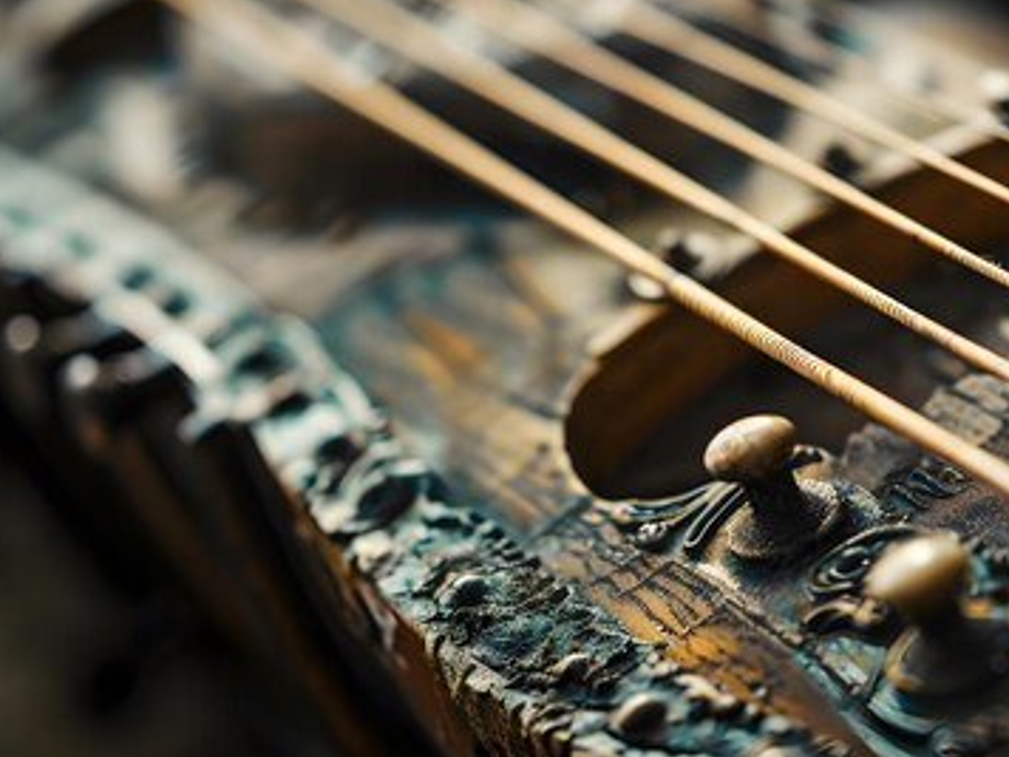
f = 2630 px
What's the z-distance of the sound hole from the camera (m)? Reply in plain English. Roughly 0.350 m.
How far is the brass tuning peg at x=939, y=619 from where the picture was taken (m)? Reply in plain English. It's roughly 0.273 m from the lens.
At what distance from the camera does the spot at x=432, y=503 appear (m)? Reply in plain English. Close to 0.319 m.
